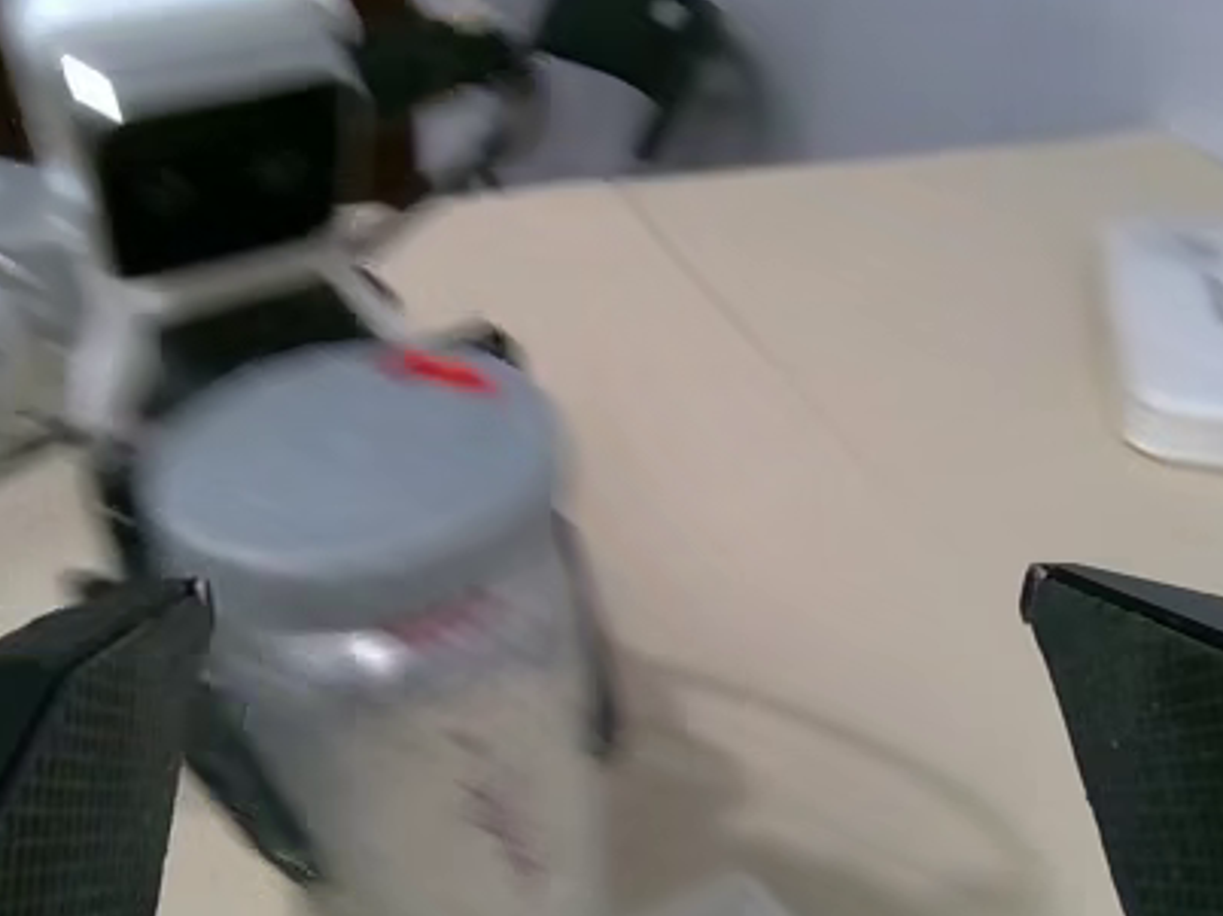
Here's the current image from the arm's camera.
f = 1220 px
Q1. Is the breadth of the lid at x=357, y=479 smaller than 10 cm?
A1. yes

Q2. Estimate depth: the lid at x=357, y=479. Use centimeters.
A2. 14.7

